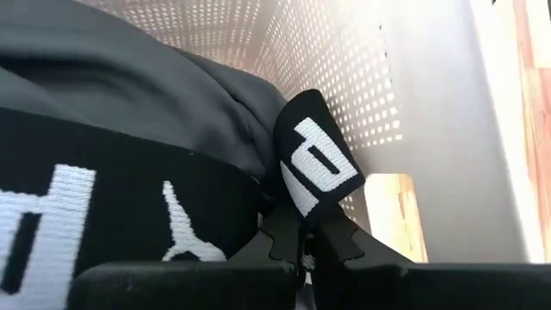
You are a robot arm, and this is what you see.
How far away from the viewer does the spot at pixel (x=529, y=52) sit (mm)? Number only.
333
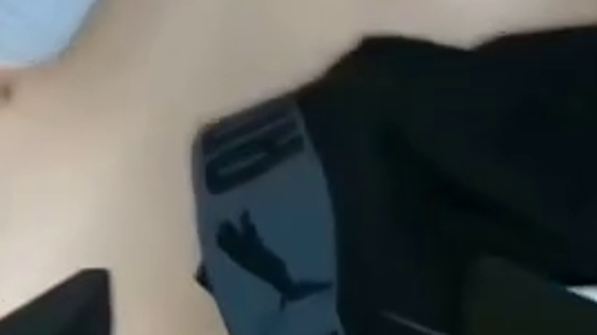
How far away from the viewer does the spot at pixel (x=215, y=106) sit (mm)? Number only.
237
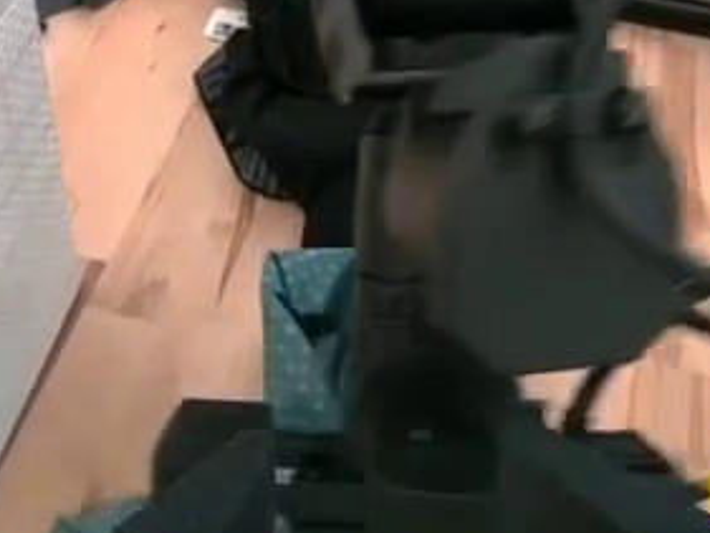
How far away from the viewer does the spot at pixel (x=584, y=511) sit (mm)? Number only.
79
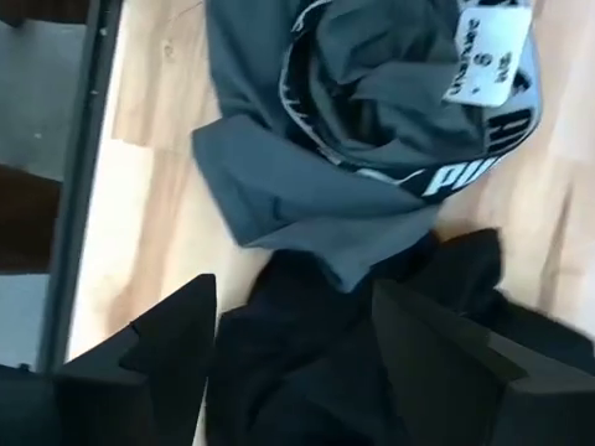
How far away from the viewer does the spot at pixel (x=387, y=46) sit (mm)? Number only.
218
